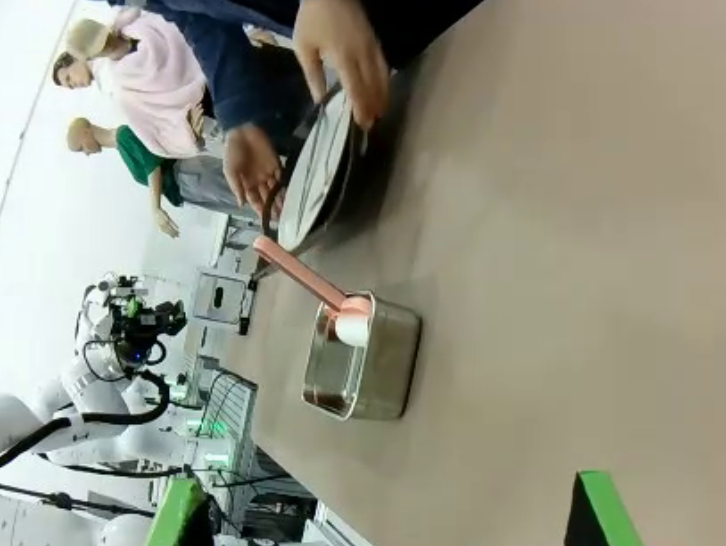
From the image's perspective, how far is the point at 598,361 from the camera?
37.8 centimetres

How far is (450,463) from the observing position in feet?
1.654

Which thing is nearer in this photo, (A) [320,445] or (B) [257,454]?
(A) [320,445]

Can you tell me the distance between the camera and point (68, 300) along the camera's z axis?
13.414ft

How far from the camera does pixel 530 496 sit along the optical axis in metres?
0.400

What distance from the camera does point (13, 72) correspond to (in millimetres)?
4094

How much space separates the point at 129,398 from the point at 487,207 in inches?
38.35

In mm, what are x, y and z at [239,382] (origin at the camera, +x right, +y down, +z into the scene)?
(-485, 424, 2484)

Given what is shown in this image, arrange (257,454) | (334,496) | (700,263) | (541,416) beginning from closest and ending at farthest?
1. (700,263)
2. (541,416)
3. (334,496)
4. (257,454)

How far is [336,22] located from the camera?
0.686 metres

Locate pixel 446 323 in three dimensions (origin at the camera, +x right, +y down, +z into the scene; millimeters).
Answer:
(75, 45, 575)

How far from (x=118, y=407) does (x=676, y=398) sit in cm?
116.4

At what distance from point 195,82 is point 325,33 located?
5.011 feet

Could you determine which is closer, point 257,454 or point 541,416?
point 541,416

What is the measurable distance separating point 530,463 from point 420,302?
10.12 inches

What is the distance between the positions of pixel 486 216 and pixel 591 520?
459mm

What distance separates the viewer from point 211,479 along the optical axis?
215.5cm

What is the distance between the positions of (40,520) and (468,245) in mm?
784

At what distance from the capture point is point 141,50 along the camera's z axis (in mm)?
1965

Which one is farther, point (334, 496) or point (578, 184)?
point (334, 496)

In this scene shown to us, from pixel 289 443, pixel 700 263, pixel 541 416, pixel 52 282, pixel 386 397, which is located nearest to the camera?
pixel 700 263

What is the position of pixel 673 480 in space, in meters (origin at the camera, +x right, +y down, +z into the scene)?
(0.160, 0.106, 0.296)

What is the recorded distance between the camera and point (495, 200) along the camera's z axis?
551 mm
